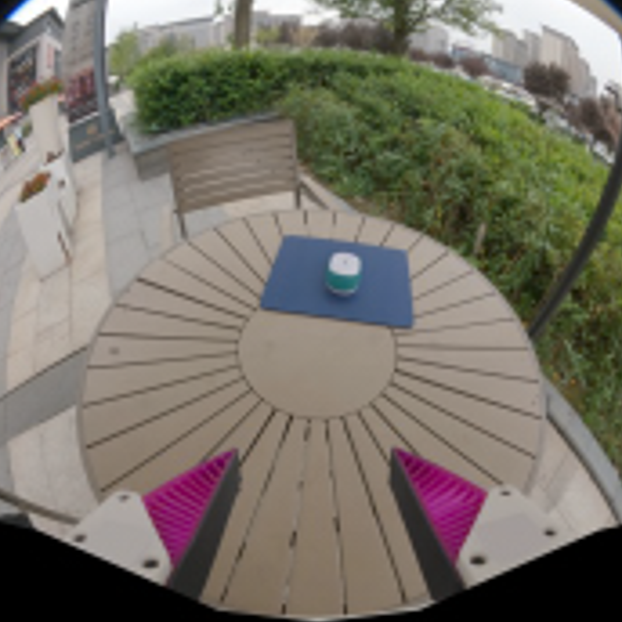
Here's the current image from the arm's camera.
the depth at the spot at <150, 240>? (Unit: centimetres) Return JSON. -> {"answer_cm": 188.4}
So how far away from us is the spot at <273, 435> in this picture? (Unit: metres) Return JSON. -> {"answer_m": 0.376}
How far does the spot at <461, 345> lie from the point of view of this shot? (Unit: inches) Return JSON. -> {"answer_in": 18.9}
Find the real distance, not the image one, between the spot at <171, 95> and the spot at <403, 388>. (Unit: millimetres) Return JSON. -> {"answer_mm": 3345}
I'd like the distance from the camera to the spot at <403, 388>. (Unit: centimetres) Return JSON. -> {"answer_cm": 42.7}
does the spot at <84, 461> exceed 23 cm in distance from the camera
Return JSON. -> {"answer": true}
